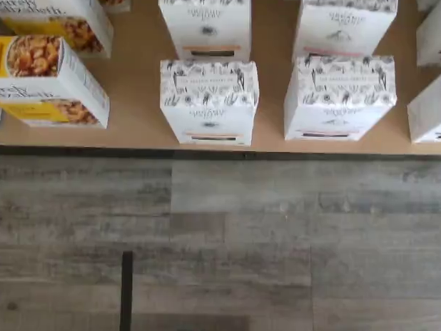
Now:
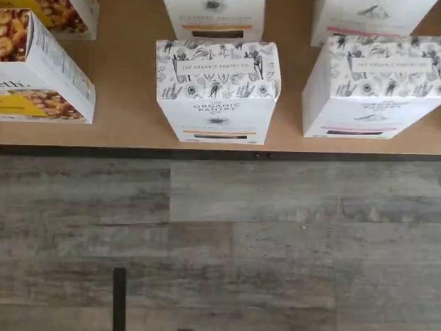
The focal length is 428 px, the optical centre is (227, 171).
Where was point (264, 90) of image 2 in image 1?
[245, 99]
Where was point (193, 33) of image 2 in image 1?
[192, 52]
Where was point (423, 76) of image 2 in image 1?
[371, 88]
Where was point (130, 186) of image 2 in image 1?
[137, 182]
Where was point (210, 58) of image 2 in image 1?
[202, 74]
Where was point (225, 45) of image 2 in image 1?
[215, 64]
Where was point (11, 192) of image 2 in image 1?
[36, 187]
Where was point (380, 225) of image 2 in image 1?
[352, 215]
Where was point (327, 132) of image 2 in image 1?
[303, 134]
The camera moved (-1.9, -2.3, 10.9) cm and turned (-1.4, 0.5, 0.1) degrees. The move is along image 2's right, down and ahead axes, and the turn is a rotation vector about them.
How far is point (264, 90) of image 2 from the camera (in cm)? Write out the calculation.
Same point in image 1: (245, 99)
Lens distortion: small
With the camera's turn undone = (245, 99) rotated by (1.4, -0.5, -0.1) degrees = (241, 88)
Disparity in x = 241 - 264 = -23 px
Pixels from centre = 241 - 227 = 14 px
Depth = (focal length × move right - pixels from centre × move ahead) / disparity = (428 × (-1.9) - 14 × 10.9) / (-23) = (-813.2 - 152.6) / (-23) = -965.8 / (-23) = 42.0 cm
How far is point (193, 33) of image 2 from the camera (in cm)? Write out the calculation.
Same point in image 1: (192, 52)
Lens distortion: small
With the camera's turn undone = (192, 52) rotated by (1.4, -0.5, -0.1) degrees = (188, 41)
Disparity in y = 41 - 33 = 8 px, too small to triangulate
Depth by eye ≈ 59.0 cm
